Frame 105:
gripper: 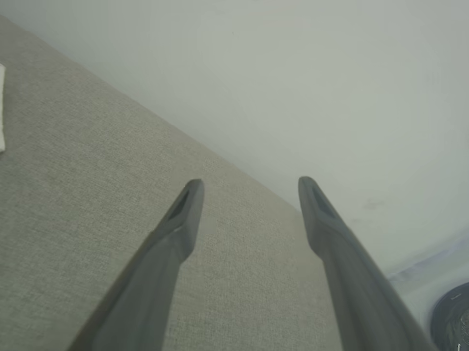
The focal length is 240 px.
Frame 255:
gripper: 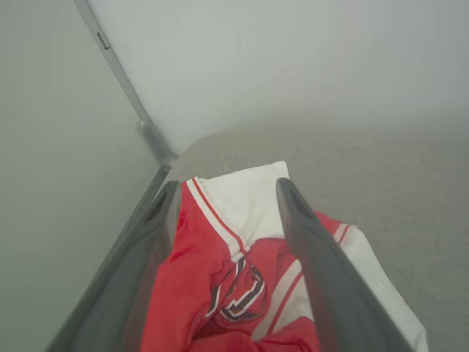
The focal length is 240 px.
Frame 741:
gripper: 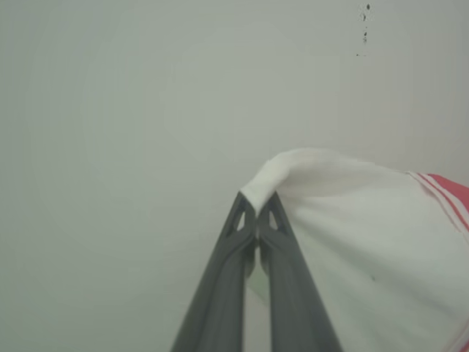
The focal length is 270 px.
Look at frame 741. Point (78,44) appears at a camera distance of 38 centimetres.
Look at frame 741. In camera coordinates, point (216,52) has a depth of 42 centimetres.
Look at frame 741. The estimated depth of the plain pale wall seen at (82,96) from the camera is 40 centimetres.
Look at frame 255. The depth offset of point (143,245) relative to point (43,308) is -38 centimetres.
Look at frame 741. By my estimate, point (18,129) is 39 centimetres from the camera.
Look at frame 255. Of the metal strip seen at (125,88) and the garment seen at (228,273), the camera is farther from the metal strip.
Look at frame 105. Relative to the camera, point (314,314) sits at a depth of 32 centimetres.
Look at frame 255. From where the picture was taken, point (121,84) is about 58 centimetres away.
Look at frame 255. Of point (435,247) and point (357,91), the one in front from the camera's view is point (435,247).
